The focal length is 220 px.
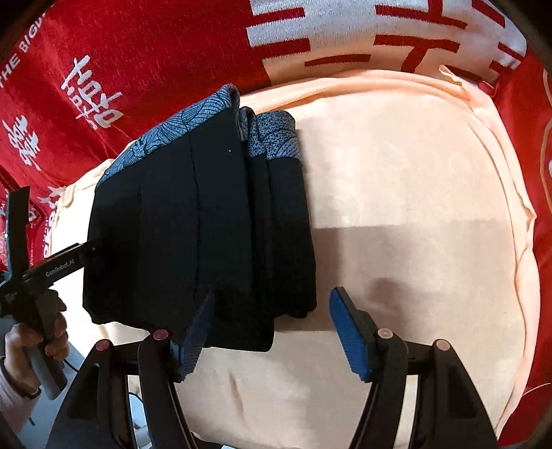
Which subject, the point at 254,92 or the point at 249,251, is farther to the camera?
the point at 254,92

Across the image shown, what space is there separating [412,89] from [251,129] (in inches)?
7.32

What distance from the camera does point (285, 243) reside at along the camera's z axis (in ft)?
0.472

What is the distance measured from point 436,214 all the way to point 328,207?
0.319ft

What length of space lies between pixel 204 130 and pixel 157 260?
11.0 cm

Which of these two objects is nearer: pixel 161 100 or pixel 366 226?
pixel 366 226

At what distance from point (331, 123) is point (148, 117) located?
0.251 m

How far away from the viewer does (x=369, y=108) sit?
184 millimetres

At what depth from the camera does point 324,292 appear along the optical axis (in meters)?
0.164

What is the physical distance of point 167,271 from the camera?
0.149m

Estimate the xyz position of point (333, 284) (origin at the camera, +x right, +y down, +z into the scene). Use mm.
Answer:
(46, 47, 163)

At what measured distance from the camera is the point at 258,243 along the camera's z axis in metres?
0.135

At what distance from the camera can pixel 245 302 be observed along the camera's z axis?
123 mm

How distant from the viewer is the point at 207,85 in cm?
20.8

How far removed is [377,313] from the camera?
14.7cm

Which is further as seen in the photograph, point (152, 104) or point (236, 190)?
point (152, 104)

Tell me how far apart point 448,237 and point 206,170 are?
0.200 m

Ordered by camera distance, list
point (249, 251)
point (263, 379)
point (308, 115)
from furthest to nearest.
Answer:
point (308, 115), point (263, 379), point (249, 251)

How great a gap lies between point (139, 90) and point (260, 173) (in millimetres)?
211

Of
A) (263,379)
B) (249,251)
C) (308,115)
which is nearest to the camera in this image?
(249,251)

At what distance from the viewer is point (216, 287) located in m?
0.131

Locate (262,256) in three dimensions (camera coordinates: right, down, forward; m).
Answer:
(-0.008, 0.020, 0.133)

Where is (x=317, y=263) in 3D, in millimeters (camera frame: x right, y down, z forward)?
(34, 31, 172)
